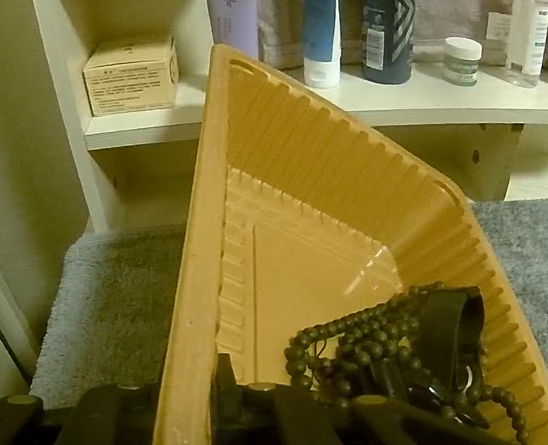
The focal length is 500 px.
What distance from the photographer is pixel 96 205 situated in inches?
14.33

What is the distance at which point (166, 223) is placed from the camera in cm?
40.1

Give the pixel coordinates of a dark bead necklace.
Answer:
(355, 345)

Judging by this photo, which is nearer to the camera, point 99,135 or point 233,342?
point 233,342

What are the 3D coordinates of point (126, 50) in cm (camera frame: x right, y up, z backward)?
(-10.6, 12.9, -34.7)

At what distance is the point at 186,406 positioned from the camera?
0.101 m

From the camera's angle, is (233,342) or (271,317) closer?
(233,342)

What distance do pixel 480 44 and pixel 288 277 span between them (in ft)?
0.949

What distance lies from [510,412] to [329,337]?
102 mm

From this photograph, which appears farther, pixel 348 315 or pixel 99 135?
pixel 99 135

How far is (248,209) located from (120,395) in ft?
0.657

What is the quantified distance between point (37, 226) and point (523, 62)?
1.595 ft

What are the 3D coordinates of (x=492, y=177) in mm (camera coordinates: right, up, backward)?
(192, 40, -409)

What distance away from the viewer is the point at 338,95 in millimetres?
364

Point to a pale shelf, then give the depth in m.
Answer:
[449, 102], 0.356 m

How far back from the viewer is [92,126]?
0.334 metres

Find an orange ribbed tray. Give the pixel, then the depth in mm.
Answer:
(348, 164), 324 mm

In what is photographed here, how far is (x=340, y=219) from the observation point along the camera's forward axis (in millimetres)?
346

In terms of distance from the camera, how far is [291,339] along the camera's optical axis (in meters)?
0.235

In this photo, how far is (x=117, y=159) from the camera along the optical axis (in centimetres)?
39.3
